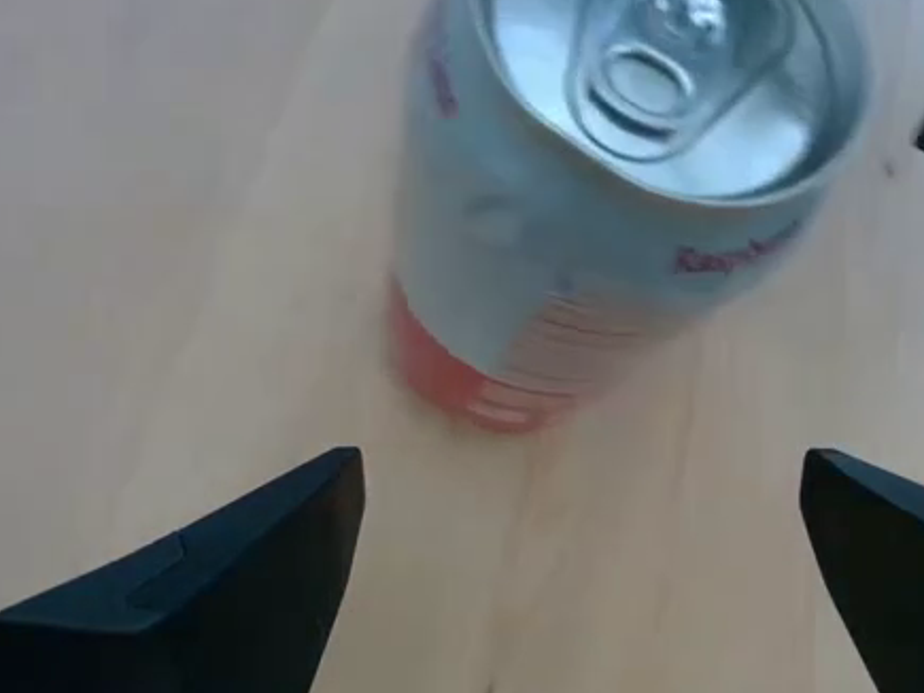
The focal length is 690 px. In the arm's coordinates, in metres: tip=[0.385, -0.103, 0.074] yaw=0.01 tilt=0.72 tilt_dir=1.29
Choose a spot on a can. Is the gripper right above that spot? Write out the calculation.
Can: pixel (606, 232)
Going straight down, the gripper lands at: (481, 524)
Error right in the image ≈ -0.005 m (measured parallel to the ground, though from here the point appears right of the landing spot)
Error up in the image ≈ 0.028 m
Image right, in the arm's axes = (cos(yaw), sin(yaw)) = (cos(0.01), sin(0.01)) = (1.000, 0.010)
Image up, in the arm's axes = (-sin(yaw), cos(yaw)) = (-0.010, 1.000)
Move = error right · image right + error up · image up = -0.005 · (1.000, 0.010) + 0.028 · (-0.010, 1.000) = (-0.005, 0.028) m
Target = tip + move = (0.385, -0.103) + (-0.005, 0.028) = (0.380, -0.075) m
Distance to move = √((-0.005)² + 0.028²) = 0.028 m
Lined up (within 0.02 m)? 0.028 ≥ 0.02, so no
